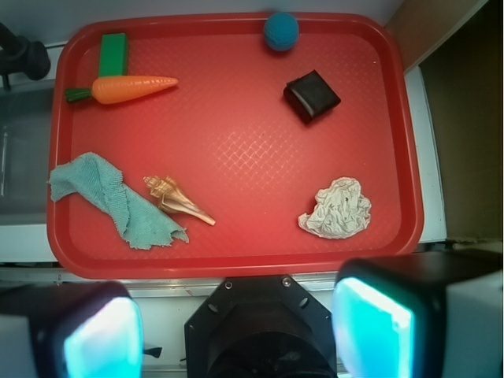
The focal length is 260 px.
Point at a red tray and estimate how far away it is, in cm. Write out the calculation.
Position in the image: (235, 251)
Endpoints: (50, 151), (413, 139)
Apparent span = √((413 - 50)² + (151 - 139)²) = 363 px
Physical span ≈ 40.5 cm
Depth = focal length · physical span / apparent span = 260 · 40.5 / 363 = 29.0 cm
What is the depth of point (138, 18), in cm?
29.2
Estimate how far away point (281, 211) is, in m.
0.285
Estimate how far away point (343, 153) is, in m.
0.292
